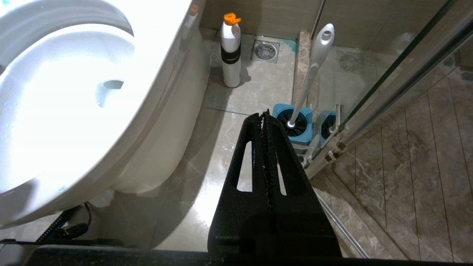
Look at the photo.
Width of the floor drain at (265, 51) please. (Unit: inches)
Somewhere near 3.9 in.
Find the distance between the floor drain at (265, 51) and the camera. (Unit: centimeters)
Depth: 89.2 cm.
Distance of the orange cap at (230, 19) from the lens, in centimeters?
The depth is 58.6 cm.
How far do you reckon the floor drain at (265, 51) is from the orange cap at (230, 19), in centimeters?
Approximately 33.1 cm.
